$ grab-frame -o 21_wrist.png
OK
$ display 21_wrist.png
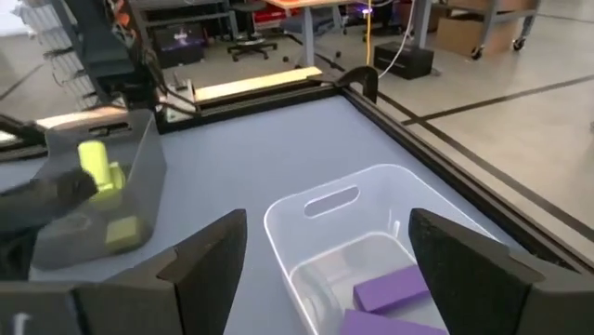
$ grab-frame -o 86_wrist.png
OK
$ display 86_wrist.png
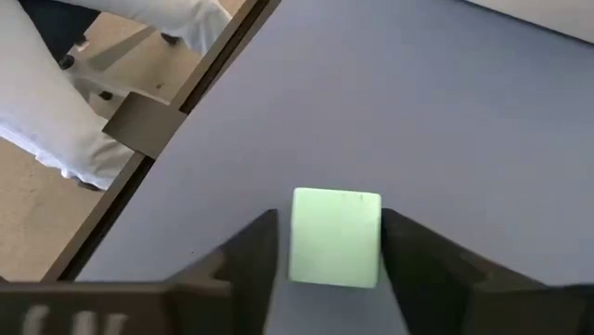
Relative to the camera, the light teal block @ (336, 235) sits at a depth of 0.10 m.
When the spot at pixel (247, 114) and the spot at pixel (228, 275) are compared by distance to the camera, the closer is the spot at pixel (228, 275).
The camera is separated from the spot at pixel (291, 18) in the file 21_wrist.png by 2.81 m.
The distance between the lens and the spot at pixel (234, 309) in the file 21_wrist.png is 0.26 m.
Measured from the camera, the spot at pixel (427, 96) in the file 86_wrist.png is 0.15 m away.
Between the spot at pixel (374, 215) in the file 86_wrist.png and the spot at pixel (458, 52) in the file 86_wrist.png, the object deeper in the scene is the spot at pixel (458, 52) in the file 86_wrist.png.
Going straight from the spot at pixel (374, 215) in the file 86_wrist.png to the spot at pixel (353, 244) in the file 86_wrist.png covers 0.01 m.
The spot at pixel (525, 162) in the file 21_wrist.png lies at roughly 1.79 m from the camera.
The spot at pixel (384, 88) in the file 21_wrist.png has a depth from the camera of 2.69 m.
